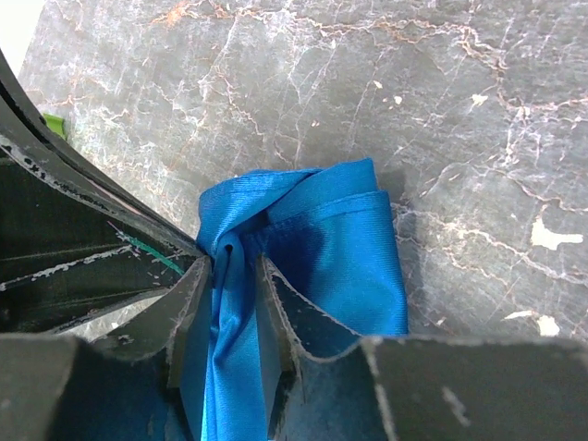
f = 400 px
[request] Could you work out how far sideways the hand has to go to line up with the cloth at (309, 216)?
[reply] Something like 2.6 centimeters to the right.
